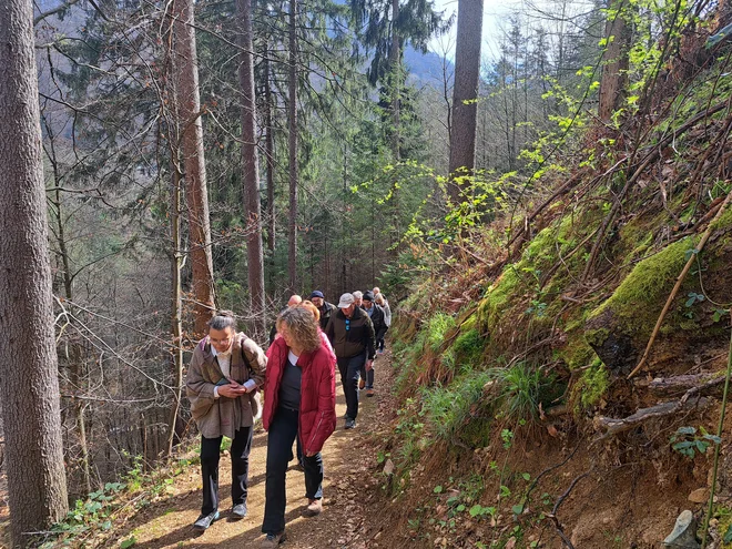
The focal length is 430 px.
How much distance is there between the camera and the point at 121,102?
22.8 ft

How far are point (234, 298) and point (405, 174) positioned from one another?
9252mm

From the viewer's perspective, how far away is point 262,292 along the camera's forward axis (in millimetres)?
12320

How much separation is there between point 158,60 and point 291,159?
10.7 metres

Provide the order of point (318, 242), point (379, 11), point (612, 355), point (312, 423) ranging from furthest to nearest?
point (318, 242), point (379, 11), point (312, 423), point (612, 355)

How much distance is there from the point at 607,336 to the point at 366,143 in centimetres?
2081

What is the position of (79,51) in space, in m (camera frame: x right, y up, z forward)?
(-6.20, 4.82, 9.39)

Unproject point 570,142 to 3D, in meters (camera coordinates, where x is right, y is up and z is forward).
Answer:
(3.83, 2.47, 8.13)

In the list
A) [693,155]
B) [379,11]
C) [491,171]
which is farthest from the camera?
[379,11]

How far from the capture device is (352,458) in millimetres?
5551

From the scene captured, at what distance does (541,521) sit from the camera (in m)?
2.51

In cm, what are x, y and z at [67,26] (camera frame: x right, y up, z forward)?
(-525, 437, 763)

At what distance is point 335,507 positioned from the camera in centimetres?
441

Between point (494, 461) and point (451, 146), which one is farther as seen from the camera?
point (451, 146)

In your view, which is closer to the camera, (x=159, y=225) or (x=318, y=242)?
(x=159, y=225)

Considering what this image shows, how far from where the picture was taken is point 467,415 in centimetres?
373

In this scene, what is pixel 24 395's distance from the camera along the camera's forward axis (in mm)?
4668

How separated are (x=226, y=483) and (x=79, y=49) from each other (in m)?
9.47

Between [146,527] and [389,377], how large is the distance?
609 centimetres

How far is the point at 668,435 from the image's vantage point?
2.12 metres

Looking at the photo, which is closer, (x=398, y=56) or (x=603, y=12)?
(x=603, y=12)

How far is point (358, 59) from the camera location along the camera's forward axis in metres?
20.0

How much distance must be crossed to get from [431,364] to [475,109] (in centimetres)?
500
